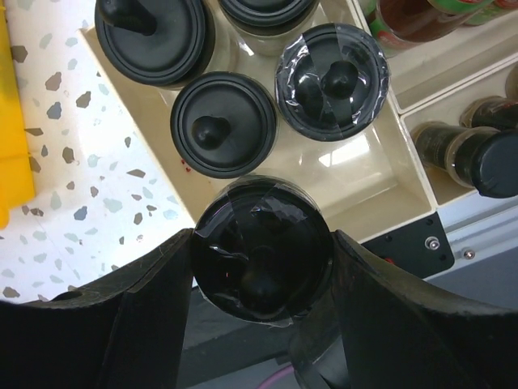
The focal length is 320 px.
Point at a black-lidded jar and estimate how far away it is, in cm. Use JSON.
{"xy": [479, 157], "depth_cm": 18.2}
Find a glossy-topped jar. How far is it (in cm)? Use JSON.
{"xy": [163, 44], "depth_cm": 16.9}
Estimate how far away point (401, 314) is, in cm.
7.2
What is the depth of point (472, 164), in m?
0.19
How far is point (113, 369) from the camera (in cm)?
6.9
